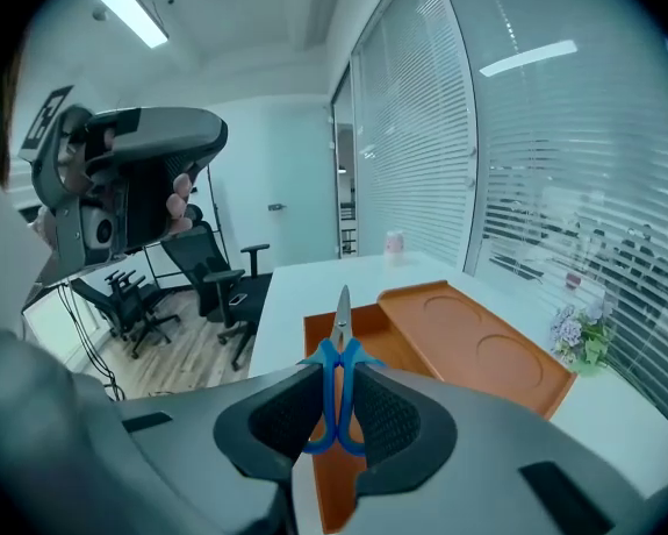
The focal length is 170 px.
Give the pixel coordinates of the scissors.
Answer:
[339, 351]

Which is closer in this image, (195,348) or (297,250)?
(195,348)

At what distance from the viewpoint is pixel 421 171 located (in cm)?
64.2

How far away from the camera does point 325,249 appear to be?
7.967 feet

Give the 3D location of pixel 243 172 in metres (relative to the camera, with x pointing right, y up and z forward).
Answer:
(-1.117, 1.162, 1.910)

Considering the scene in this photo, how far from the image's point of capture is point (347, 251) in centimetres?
289.1

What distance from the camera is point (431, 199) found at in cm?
61.5

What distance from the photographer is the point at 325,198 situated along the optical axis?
2.173 m

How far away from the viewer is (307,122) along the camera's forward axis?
1794mm

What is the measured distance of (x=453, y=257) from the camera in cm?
53.7

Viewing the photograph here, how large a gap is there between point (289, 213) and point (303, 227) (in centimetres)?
25.1

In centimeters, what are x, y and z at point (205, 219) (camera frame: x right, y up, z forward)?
(-150.7, 57.0, 179.2)

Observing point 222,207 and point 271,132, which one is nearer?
point 271,132

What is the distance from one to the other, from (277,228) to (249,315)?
142.9cm

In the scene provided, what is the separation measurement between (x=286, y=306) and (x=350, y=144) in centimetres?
225.5

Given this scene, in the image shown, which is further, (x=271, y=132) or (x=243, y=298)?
(x=271, y=132)

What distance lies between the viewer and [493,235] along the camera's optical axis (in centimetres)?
38.5

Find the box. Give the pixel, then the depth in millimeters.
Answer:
(486,354), 146 millimeters

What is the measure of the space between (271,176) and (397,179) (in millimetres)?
1721
